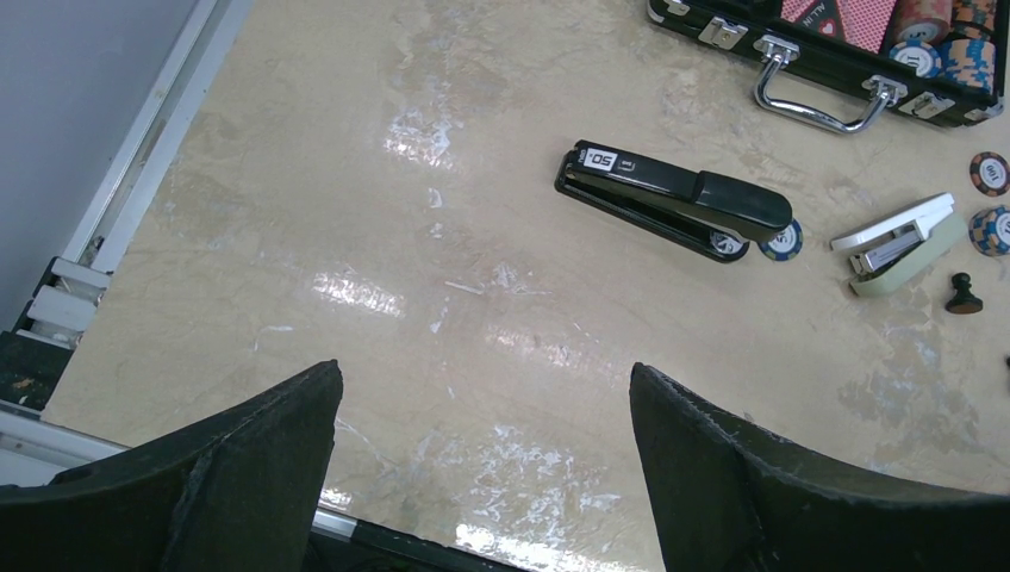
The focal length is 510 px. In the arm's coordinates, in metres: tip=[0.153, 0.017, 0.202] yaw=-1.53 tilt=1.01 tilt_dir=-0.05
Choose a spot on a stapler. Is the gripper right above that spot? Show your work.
Stapler: pixel (710, 211)
Where the gripper would land: (452, 375)
Gap right in the picture: about 0.155 m
Gap up in the picture: about 0.102 m
Picture right, in the arm's axes = (cos(yaw), sin(yaw)) = (cos(-1.53), sin(-1.53)) = (0.041, -0.999)
Picture up, in the arm's axes = (-sin(yaw), cos(yaw)) = (0.999, 0.041)
Move = gap right * picture right + gap up * picture up = 0.155 * (0.041, -0.999) + 0.102 * (0.999, 0.041) = (0.108, -0.151) m
New position = tip + move = (0.153, 0.017) + (0.108, -0.151) = (0.261, -0.134) m
Distance to move = sqrt(0.108^2 + (-0.151)^2) = 0.186 m
Lined up (within 0.02 m)? 0.186 >= 0.02, so no
